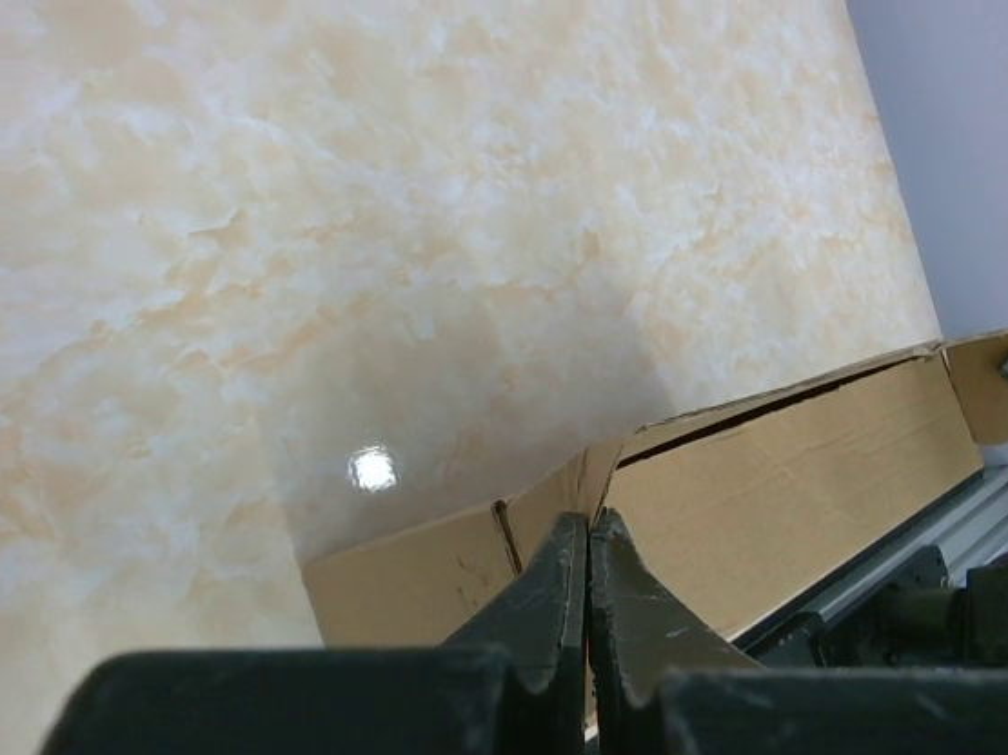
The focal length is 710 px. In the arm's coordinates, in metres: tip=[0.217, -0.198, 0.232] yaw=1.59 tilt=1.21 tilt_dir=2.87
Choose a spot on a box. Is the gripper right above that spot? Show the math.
Box: at (745, 498)
Spot straight below the gripper: (468, 547)
Gap right in the picture ≈ 0.082 m
Gap up in the picture ≈ 0.018 m
Picture right, in the arm's axes = (cos(yaw), sin(yaw)) = (cos(1.59), sin(1.59)) = (-0.019, 1.000)
Picture up, in the arm's axes = (-sin(yaw), cos(yaw)) = (-1.000, -0.019)
Move = gap right · picture right + gap up · picture up = 0.082 · (-0.019, 1.000) + 0.018 · (-1.000, -0.019) = (-0.020, 0.082) m
New position = tip + move = (0.217, -0.198) + (-0.020, 0.082) = (0.197, -0.116) m
Length of the move = √((-0.020)² + 0.082²) = 0.084 m
Lined up (within 0.02 m)? 0.084 ≥ 0.02, so no
